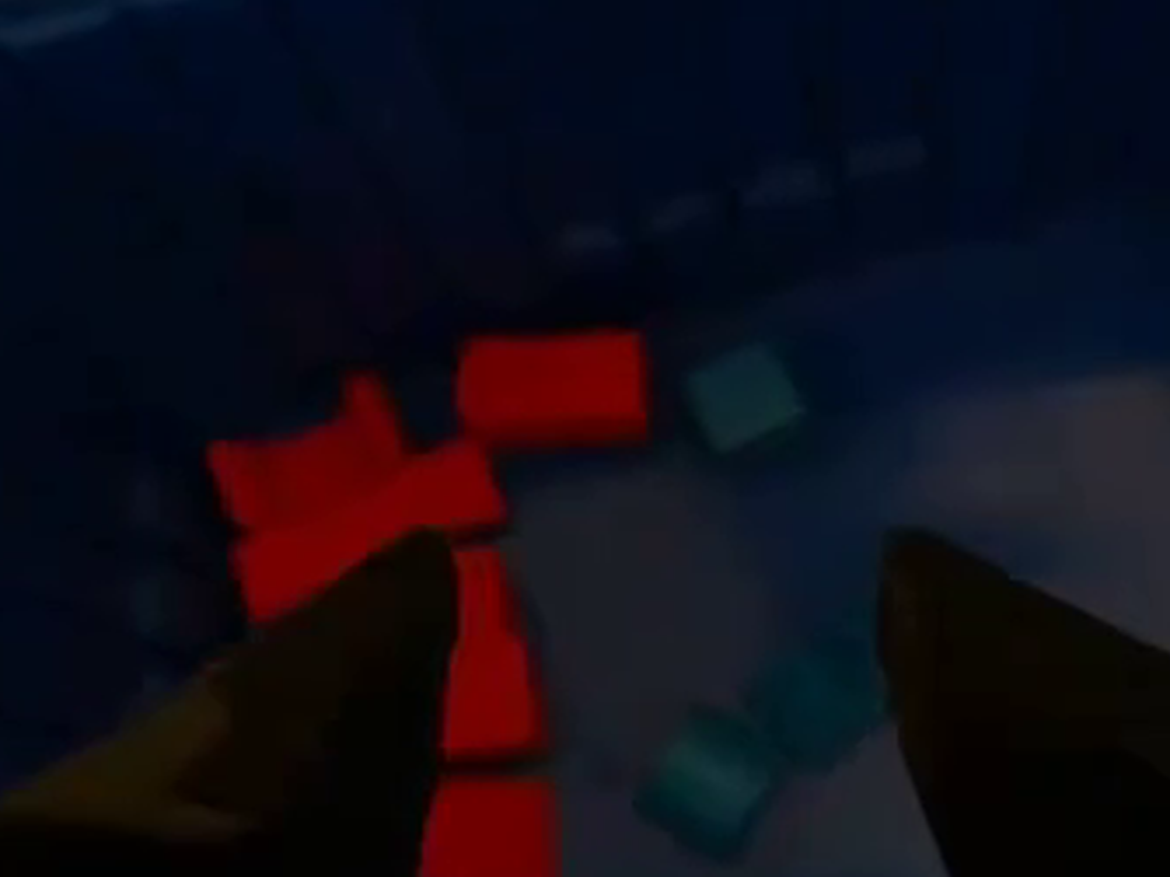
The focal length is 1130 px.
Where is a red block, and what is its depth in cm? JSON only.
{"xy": [550, 389], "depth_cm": 34.7}
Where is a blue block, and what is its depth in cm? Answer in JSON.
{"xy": [815, 704], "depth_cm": 33.5}
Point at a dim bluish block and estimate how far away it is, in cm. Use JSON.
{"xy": [707, 791], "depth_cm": 32.3}
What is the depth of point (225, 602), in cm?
36.1
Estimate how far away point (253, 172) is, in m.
0.28
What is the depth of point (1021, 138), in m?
0.33
